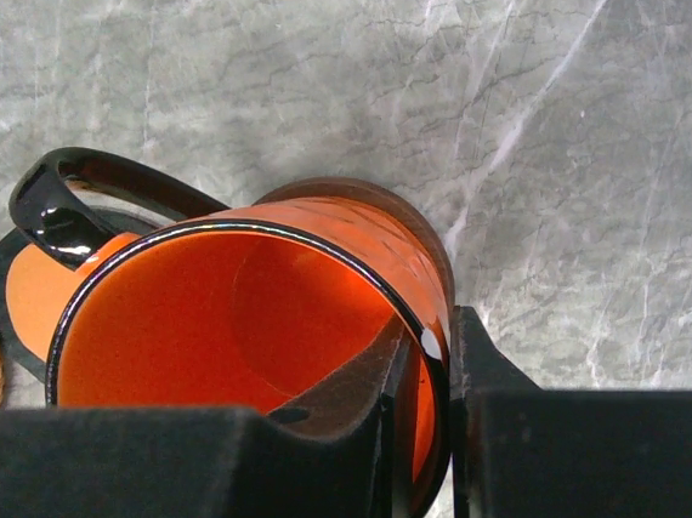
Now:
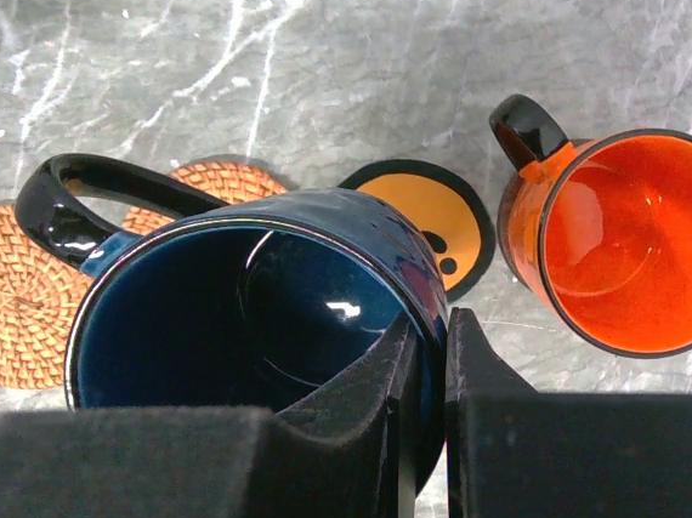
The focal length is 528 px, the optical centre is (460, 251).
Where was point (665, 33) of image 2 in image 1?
[447, 4]
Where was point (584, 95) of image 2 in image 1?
[329, 106]
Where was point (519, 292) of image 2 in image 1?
hidden
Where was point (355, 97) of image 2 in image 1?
out of view
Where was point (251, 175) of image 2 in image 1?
out of view
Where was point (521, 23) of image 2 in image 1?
[220, 3]
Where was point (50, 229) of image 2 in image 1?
moved
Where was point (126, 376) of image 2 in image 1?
moved
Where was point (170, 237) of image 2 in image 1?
moved
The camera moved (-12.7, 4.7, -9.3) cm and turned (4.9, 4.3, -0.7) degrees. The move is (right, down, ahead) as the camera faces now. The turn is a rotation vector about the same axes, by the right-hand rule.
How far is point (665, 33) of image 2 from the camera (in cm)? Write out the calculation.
Match in image 1: (447, 4)
Lens distortion: small
Without the rotation = (447, 4) rotated by (-4.9, -4.3, 0.7) degrees = (411, 56)
Disparity in x = 411 - 665 = -254 px
Pixels from centre = 411 - 460 = -49 px
Depth = (focal length * move right - pixels from centre * move ahead) / disparity = (528 * (-12.7) - (-49) * (-9.3)) / (-254) = (-6705.6 - 455.7) / (-254) = -7161.3 / (-254) = 28.2 cm
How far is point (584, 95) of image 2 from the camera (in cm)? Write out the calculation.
Match in image 1: (329, 106)
Lens distortion: small
Without the rotation = (329, 106) rotated by (-4.9, -4.3, 0.7) degrees = (291, 149)
Disparity in x = 291 - 584 = -293 px
Pixels from centre = 291 - 460 = -169 px
Depth = (focal length * move right - pixels from centre * move ahead) / disparity = (528 * (-12.7) - (-169) * (-9.3)) / (-293) = (-6705.6 - 1571.7) / (-293) = -8277.3 / (-293) = 28.3 cm
